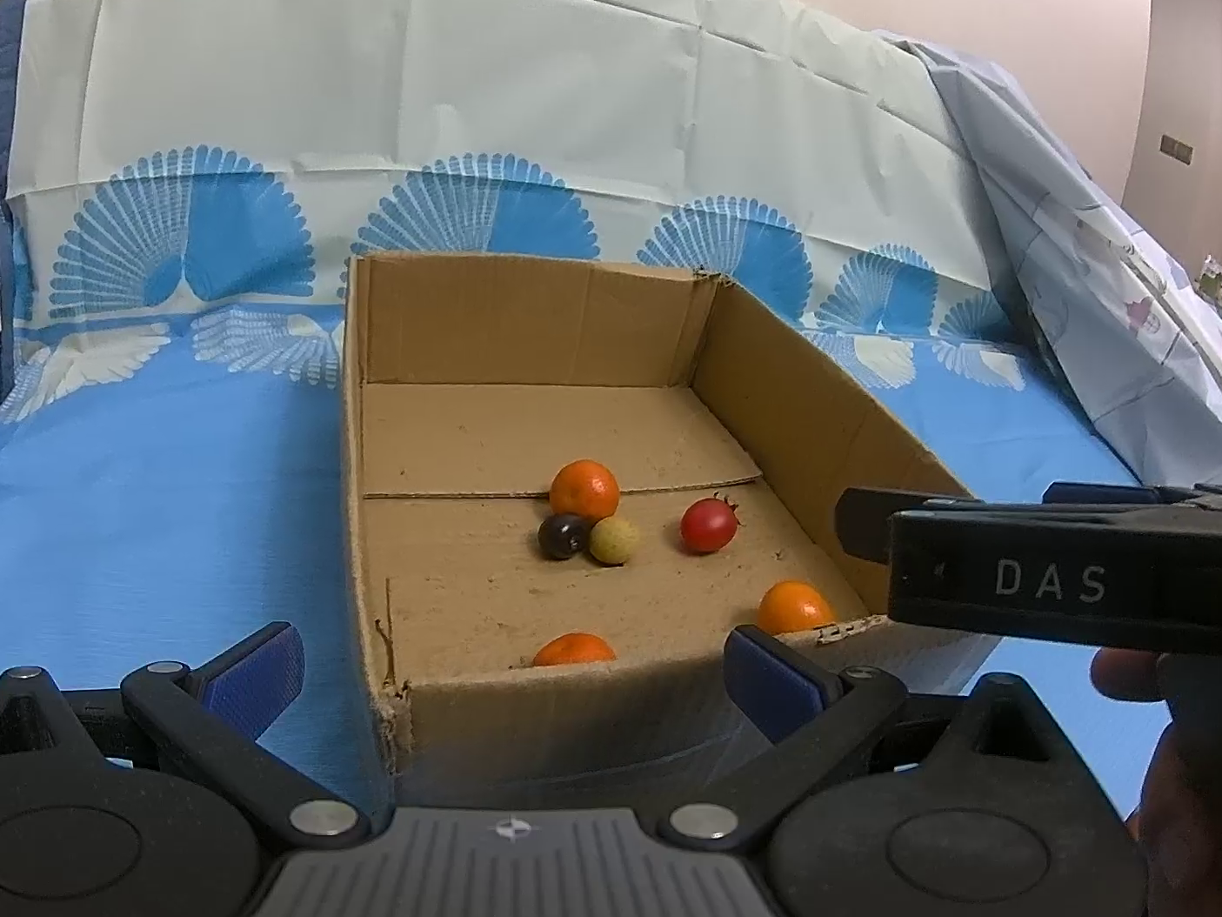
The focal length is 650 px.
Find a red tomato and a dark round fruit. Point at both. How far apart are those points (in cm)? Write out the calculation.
Red tomato: pixel (708, 525), depth ≈ 35.8 cm
Dark round fruit: pixel (560, 537), depth ≈ 34.4 cm
Difference in the image plane ≈ 8.6 cm
Depth difference = 35.8 − 34.4 = 1.4 cm
Total distance = √(difference in the image plane² + depth difference²) = √(8.6² + 1.4²) = 8.7 cm
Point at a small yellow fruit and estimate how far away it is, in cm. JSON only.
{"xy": [612, 541], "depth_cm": 34.6}
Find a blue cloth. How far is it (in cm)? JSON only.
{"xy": [102, 519], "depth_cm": 35.5}
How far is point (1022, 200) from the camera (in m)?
0.71
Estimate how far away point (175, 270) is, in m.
0.54
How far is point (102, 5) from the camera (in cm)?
39.9
